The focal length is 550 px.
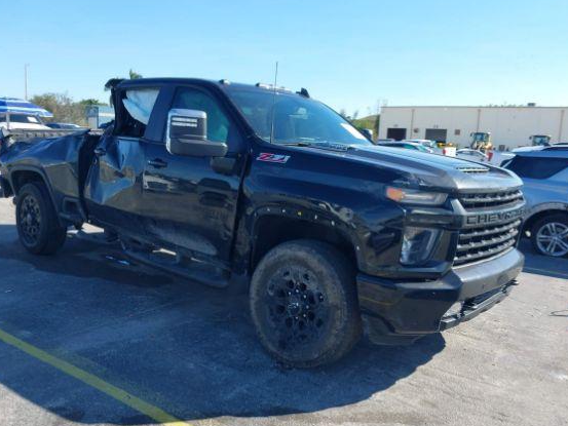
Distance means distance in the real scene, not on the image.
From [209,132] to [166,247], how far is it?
3.62 feet

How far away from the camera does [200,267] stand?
4729 millimetres

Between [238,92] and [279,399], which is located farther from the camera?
[238,92]

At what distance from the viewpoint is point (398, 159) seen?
12.8 ft

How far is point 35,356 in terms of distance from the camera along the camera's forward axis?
13.1ft

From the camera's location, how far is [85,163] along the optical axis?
5.91m

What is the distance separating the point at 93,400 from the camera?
3.40 m

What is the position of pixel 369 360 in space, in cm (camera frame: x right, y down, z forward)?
(65, 113, 419)

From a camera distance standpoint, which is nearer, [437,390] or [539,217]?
[437,390]

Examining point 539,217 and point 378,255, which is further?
point 539,217

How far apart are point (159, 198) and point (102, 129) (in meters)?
1.97

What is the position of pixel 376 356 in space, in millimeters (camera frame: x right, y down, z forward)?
(722, 1123, 4270)

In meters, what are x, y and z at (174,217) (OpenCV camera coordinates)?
(-0.95, 0.04, 4.74)

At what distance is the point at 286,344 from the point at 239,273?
2.48 feet

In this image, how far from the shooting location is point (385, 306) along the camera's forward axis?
3.39 meters

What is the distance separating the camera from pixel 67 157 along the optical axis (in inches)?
237

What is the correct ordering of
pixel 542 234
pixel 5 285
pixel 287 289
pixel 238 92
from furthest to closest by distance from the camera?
pixel 542 234 > pixel 5 285 > pixel 238 92 > pixel 287 289

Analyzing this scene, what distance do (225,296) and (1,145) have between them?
13.1 feet

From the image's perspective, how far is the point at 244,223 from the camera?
13.7ft

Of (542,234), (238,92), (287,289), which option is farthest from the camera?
(542,234)

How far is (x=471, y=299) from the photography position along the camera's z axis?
12.0 ft

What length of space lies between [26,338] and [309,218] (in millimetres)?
2463

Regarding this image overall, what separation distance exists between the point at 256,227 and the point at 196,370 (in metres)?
1.11
